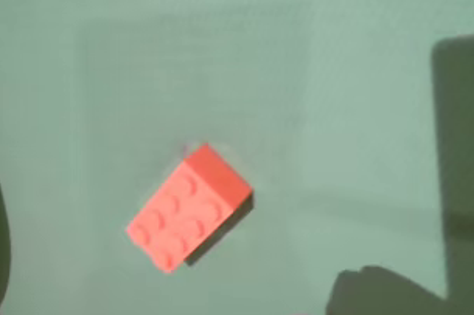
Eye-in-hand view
Input: How about the block, does it exceed 4 cm across? Return a boolean.
Output: False
Input: If I'm looking through this camera, how far away is the block? (in cm)
Output: 13.7 cm.
